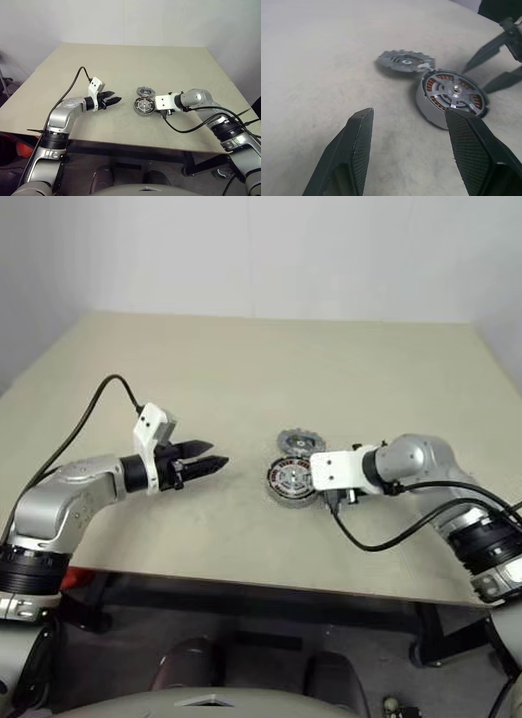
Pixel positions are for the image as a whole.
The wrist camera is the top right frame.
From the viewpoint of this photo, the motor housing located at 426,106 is 190 mm away.
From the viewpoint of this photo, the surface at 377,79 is 233 mm away.
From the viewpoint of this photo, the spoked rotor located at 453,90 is 207 mm away.
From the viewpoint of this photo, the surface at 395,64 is 231 mm away.
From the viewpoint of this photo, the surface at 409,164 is 159 mm away.
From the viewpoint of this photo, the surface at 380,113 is 192 mm away.
